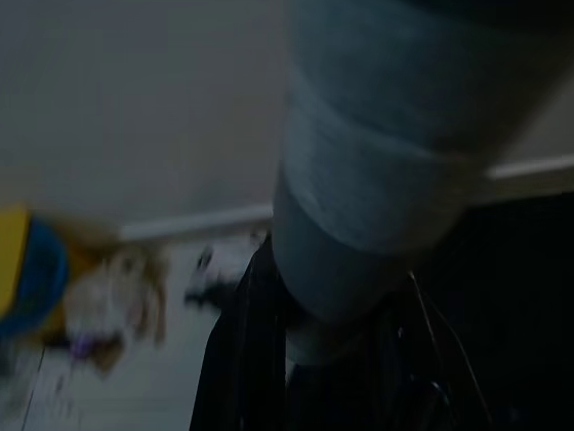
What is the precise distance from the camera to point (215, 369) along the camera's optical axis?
6.7 cm

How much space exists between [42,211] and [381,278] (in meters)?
1.015

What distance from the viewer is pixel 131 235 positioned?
3.231ft

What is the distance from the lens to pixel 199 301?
36.56 inches

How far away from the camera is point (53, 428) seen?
2.976 ft

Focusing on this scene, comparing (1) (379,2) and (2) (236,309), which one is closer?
(1) (379,2)

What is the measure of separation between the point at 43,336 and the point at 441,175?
1126 mm

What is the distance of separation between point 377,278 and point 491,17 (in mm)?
50

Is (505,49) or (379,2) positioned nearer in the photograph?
(379,2)

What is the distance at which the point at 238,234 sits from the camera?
0.965m

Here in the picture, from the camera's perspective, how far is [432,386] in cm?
6.4

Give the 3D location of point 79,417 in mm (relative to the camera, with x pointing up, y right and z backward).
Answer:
(-427, -440, -902)

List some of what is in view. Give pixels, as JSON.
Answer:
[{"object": "broom handle", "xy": [381, 188]}]

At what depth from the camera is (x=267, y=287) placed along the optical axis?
0.243 feet

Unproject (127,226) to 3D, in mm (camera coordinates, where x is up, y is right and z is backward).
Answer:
(-24, -364, -968)

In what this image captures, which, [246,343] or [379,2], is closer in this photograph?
[379,2]

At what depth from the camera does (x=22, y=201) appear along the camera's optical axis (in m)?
0.897

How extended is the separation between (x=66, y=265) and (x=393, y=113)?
960mm
